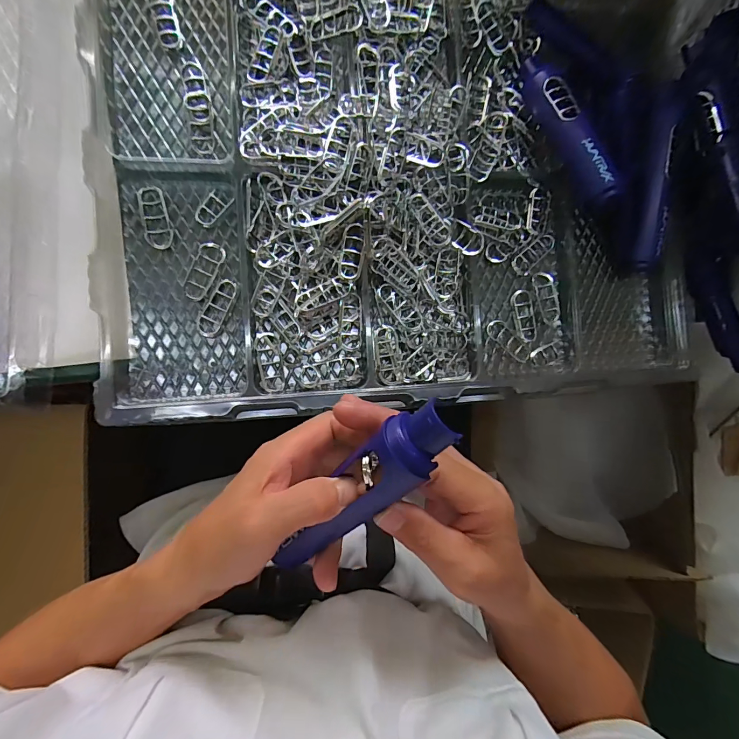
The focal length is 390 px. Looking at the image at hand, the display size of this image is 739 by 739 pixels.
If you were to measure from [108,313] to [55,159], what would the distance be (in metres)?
0.143

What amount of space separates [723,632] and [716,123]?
3.113ft

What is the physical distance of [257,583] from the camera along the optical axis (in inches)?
12.31

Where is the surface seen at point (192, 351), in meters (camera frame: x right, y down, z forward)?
(-0.155, -0.016, 0.345)

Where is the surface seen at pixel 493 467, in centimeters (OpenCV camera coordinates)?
(27.7, 21.8, 87.9)

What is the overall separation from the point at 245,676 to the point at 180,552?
94 mm

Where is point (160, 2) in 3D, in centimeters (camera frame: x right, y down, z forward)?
(-18.7, -32.8, 35.2)

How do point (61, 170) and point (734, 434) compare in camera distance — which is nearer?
point (61, 170)

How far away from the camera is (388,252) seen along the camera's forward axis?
36.6 centimetres

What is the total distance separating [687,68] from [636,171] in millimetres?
93

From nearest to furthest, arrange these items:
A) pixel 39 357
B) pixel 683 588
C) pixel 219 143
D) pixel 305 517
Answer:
pixel 305 517
pixel 39 357
pixel 219 143
pixel 683 588

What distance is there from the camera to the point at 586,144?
0.355 meters

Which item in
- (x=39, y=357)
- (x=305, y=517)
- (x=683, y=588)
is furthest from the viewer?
(x=683, y=588)

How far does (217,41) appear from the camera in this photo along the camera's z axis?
36.3 cm

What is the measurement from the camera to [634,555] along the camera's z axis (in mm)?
834

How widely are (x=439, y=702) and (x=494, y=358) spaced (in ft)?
0.917

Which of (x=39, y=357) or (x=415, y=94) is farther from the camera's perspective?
(x=415, y=94)

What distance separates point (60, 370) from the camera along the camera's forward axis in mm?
337

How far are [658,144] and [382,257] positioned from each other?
0.293 m

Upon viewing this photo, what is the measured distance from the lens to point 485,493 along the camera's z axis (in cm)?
23.0

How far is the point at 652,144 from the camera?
0.387m

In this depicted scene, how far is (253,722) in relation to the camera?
0.229m

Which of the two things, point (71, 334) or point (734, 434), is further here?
point (734, 434)
